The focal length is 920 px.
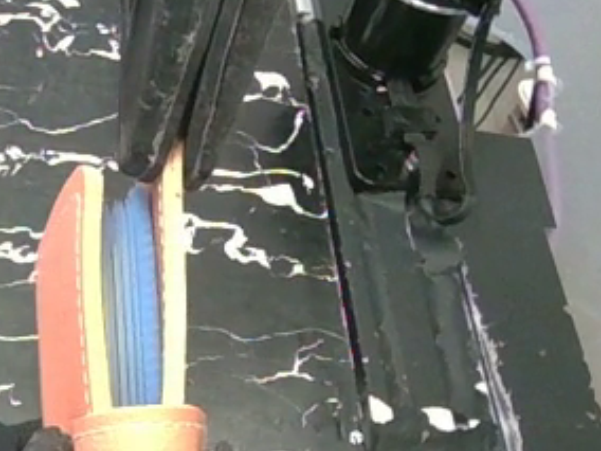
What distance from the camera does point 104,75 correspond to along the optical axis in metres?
0.496

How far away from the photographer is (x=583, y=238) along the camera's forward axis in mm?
529

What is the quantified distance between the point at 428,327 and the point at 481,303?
0.108 feet

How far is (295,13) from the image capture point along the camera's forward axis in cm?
56.5

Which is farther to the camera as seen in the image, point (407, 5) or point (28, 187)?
point (407, 5)

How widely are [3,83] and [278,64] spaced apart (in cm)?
15.7

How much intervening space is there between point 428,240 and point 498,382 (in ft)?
0.276

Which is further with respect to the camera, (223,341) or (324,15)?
(324,15)

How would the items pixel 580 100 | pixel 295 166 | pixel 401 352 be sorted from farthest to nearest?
1. pixel 580 100
2. pixel 295 166
3. pixel 401 352

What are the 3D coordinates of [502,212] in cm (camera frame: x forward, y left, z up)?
(52.3, -10.7, 0.5)

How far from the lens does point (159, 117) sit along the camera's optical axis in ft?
0.444

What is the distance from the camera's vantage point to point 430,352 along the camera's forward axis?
1.487 feet

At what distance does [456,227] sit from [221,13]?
1.264 feet

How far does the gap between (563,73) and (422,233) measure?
0.179 metres

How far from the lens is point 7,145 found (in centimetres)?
44.8

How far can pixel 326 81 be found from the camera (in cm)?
53.6

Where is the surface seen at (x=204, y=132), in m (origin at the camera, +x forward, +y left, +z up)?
(0.138, 0.015, 0.014)

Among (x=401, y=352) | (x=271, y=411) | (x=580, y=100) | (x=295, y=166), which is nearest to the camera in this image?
(x=271, y=411)

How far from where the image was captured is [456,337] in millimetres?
463

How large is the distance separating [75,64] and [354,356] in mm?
216

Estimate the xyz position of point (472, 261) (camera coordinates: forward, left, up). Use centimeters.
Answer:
(49.4, -8.7, -2.0)

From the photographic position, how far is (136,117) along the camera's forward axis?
0.443 feet

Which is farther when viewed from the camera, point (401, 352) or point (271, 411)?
point (401, 352)
